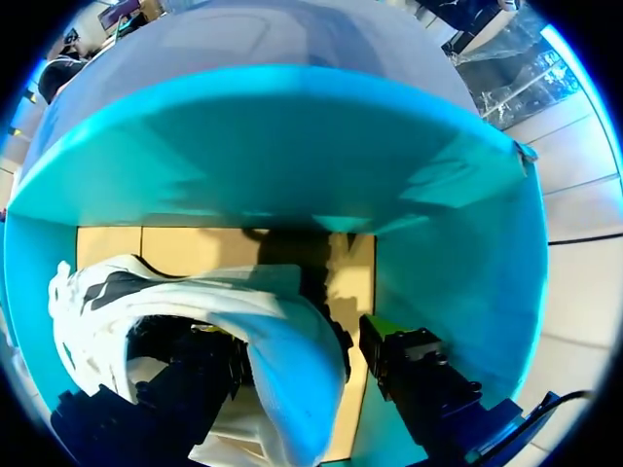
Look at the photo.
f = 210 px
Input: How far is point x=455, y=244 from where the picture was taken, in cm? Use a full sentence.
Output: Looking through the camera, point x=455, y=244 is about 7 centimeters away.
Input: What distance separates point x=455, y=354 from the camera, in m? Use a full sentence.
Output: Measured from the camera, point x=455, y=354 is 0.06 meters away.
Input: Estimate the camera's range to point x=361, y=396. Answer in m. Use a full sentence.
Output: From the viewpoint of this photo, point x=361, y=396 is 0.15 meters away.
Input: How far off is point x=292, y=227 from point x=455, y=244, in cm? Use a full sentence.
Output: distance from point x=455, y=244 to point x=292, y=227 is roughly 11 centimeters
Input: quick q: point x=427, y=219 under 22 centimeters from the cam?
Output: yes
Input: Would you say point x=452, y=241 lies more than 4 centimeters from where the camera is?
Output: yes
